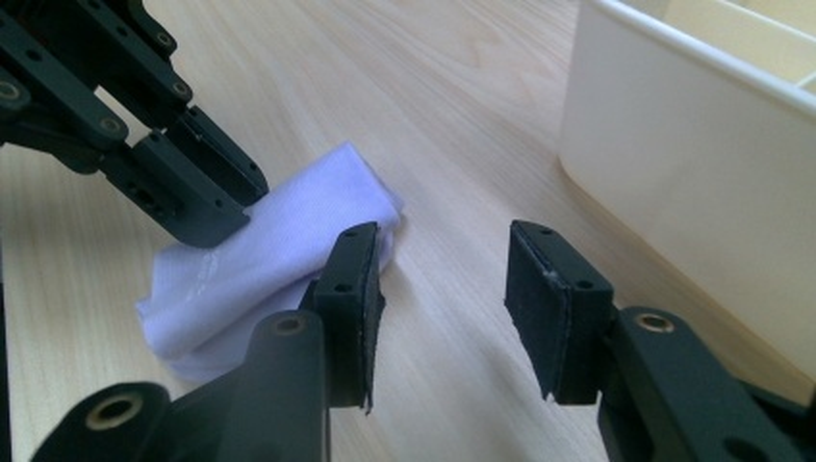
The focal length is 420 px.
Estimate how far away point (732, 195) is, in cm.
10.4
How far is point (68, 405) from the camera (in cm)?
14.7
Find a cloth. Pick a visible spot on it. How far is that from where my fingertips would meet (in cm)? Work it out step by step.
Where the fingertips would meet: at (440, 255), depth ≈ 11.2 cm
Cloth: at (222, 285), depth ≈ 13.4 cm
Ahead = object depth - fingertip depth = 13.4 - 11.2 = 2.2 cm
Right of the fingertips ≈ -6.8 cm
Down from the fingertips ≈ 1.1 cm
Distance = sqrt(ahead^2 + right^2 + down^2) = sqrt(2.2^2 + (-6.8)^2 + 1.1^2) = 7.2 cm
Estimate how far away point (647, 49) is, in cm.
10.2
